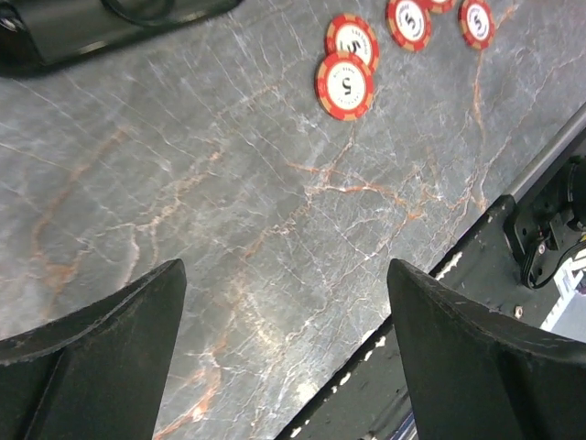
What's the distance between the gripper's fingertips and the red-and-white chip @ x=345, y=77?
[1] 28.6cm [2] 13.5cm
2
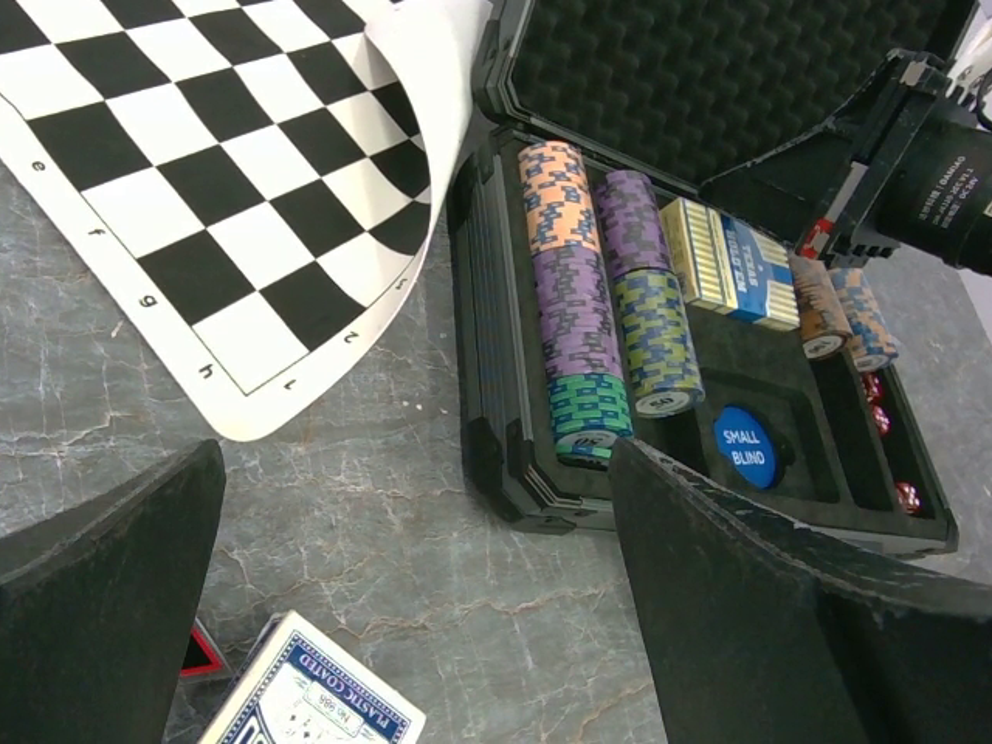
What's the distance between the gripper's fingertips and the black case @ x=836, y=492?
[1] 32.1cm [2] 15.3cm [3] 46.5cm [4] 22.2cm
1
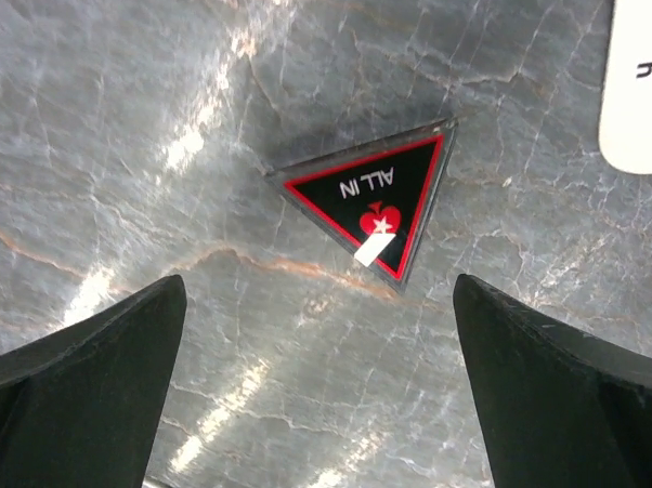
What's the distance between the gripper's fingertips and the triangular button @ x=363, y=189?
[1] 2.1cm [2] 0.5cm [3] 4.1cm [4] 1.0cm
3
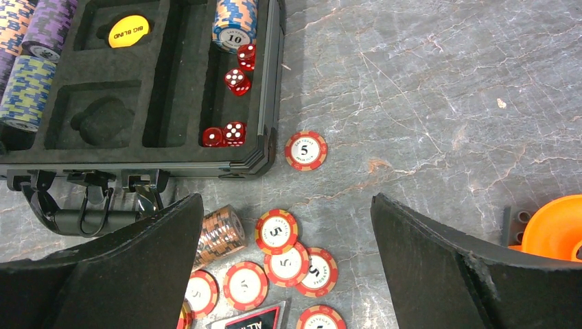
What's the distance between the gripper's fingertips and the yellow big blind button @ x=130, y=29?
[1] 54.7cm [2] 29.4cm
2
